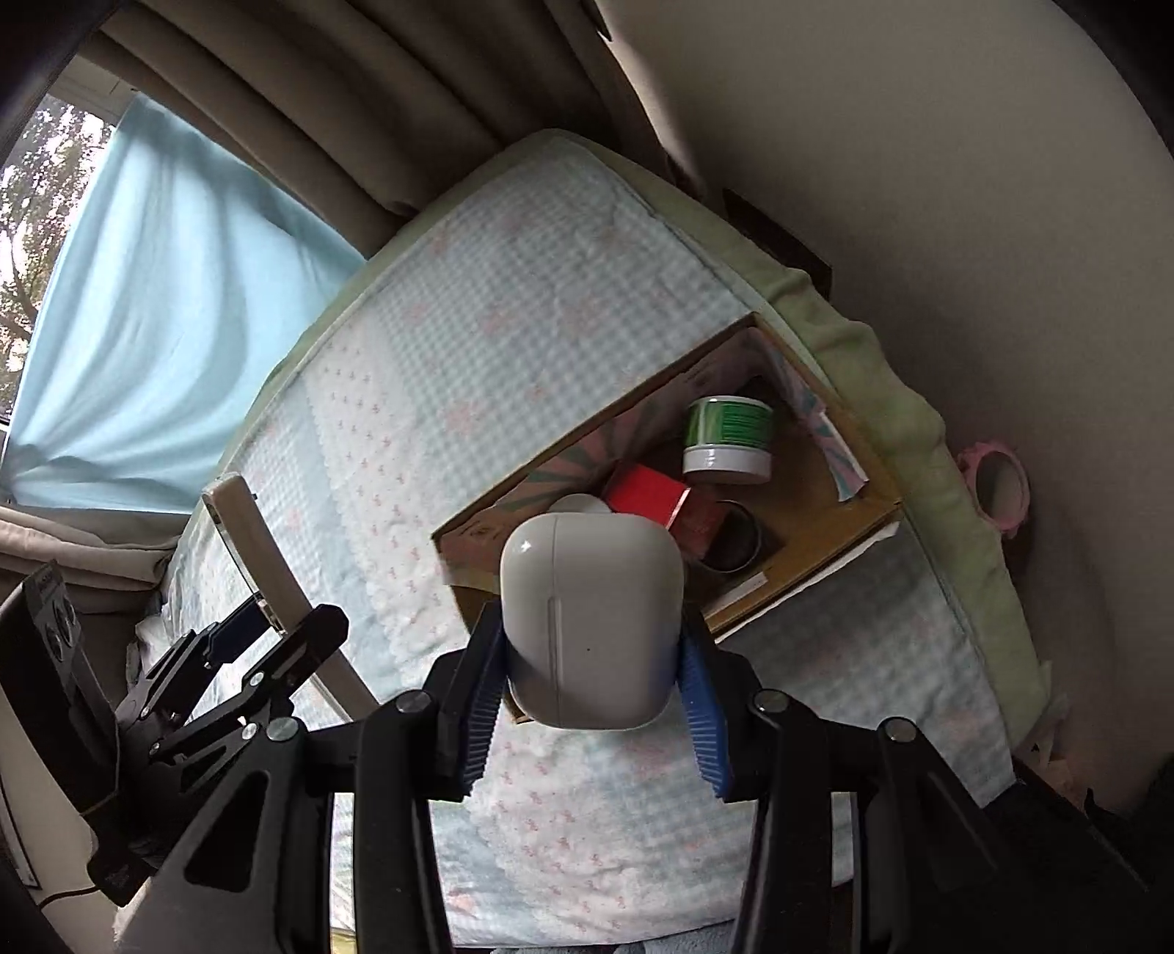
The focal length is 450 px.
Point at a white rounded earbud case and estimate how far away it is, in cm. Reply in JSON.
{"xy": [593, 588], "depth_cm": 9.7}
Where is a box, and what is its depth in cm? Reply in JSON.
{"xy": [829, 494], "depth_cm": 32.5}
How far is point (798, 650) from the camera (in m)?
0.326
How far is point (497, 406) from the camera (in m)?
0.474
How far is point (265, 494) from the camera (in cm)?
65.1
